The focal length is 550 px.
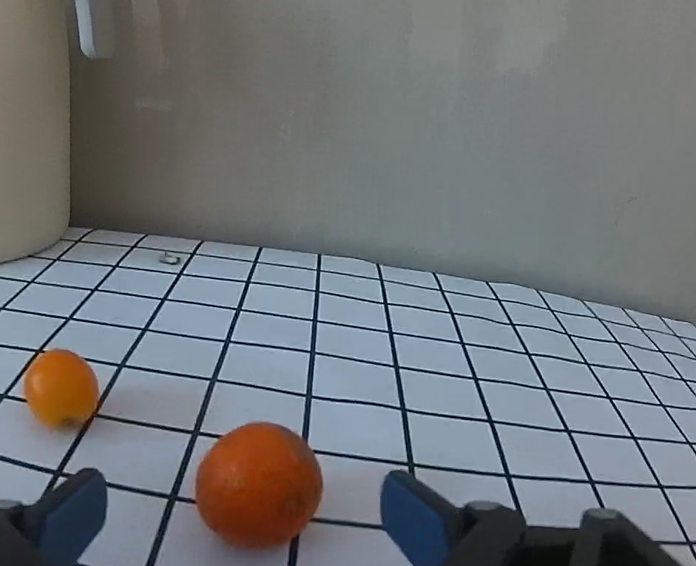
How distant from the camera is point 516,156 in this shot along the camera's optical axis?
0.434 meters

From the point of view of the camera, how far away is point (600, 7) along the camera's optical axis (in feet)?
1.267

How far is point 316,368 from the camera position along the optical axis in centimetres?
28.9

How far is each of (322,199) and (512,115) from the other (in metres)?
0.172

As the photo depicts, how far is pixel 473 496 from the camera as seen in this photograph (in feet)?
0.717

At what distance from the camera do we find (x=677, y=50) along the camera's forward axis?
1.301ft

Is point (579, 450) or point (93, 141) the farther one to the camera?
point (93, 141)

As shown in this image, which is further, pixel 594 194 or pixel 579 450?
pixel 594 194

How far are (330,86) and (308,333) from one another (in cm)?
20.2

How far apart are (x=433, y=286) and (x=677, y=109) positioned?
0.942 feet

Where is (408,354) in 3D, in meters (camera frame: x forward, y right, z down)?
(0.321, 0.036, 0.041)

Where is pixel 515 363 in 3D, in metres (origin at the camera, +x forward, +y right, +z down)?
(0.336, 0.107, 0.048)

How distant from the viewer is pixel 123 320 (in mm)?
299

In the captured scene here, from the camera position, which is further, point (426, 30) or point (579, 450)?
point (426, 30)

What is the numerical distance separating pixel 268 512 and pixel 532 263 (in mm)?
373

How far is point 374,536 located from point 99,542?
0.328ft

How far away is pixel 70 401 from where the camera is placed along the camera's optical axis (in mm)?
198

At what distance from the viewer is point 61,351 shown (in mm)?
207

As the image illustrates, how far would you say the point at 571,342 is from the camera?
15.03 inches

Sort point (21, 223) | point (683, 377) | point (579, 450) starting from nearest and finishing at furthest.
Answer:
point (579, 450), point (21, 223), point (683, 377)

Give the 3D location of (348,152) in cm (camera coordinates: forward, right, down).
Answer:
(43.0, 0.3, -10.3)

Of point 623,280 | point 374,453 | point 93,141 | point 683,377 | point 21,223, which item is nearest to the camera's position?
point 374,453

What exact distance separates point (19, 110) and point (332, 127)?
23.2 cm
